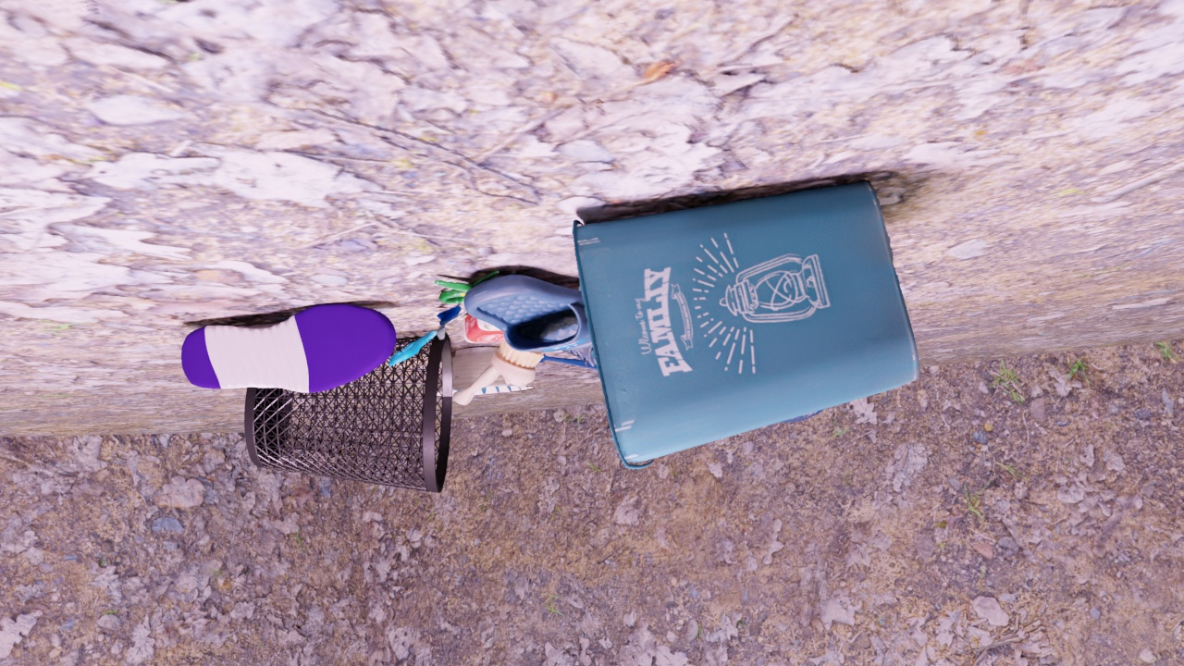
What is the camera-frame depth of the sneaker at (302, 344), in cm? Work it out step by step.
Opposite edges: (184, 372), (395, 333)
Physical size across the view: about 24.2 cm
Apparent size = sqrt((395 - 184)^2 + (372 - 333)^2) = 215 px
Focal length: about 850 px
Distance = focal length * physical size / apparent size = 850 * 24.2 / 215 = 95.7 cm
